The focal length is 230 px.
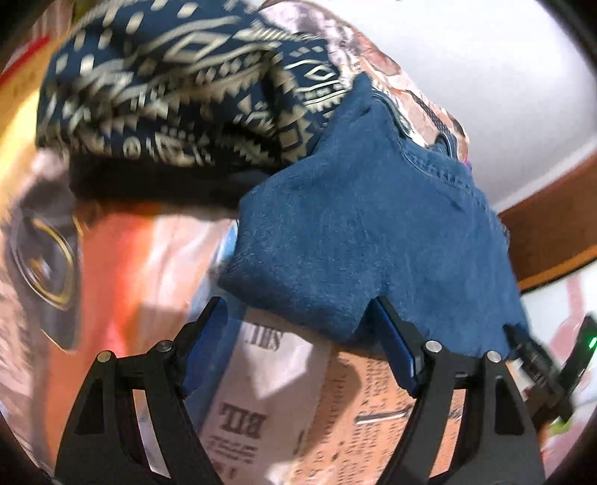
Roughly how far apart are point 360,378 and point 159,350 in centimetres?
12.4

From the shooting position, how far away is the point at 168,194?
0.525 ft

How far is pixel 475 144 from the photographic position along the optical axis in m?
1.173

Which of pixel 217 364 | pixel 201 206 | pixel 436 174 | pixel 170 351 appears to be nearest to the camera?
pixel 170 351

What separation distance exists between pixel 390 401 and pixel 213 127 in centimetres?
21.1

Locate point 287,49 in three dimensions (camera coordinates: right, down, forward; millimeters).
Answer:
(-9, -144, 127)

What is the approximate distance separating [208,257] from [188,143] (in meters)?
0.092

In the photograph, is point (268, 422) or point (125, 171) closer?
point (268, 422)

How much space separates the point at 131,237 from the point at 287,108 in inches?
6.14

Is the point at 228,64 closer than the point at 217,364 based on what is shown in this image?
Yes

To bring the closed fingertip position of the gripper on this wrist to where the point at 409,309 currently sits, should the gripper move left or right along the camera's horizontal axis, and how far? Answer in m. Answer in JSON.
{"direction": "right", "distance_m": 0.069}

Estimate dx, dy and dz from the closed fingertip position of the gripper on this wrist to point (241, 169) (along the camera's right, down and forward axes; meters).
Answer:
(-0.037, -0.080, 0.010)

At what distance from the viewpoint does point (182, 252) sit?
0.168m

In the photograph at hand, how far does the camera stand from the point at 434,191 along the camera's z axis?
0.194 meters

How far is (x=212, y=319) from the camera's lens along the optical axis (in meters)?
0.090

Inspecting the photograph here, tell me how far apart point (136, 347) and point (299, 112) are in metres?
0.193

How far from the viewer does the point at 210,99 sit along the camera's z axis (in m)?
0.089

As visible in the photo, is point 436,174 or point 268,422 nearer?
point 268,422

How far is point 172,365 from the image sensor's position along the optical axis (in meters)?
0.061

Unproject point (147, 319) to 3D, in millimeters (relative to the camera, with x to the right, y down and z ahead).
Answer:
(-114, 60, 137)

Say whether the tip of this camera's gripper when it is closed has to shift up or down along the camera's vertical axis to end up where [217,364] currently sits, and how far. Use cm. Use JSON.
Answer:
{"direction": "down", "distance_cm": 4.2}

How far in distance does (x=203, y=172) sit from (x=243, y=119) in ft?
0.167

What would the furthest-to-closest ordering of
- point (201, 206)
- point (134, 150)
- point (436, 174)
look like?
point (436, 174), point (201, 206), point (134, 150)

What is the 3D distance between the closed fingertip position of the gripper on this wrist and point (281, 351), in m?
0.036

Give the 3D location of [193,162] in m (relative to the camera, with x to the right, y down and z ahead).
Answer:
(-0.064, -0.047, 0.123)

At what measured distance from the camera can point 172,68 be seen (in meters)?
0.071

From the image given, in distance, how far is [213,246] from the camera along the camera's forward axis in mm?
178
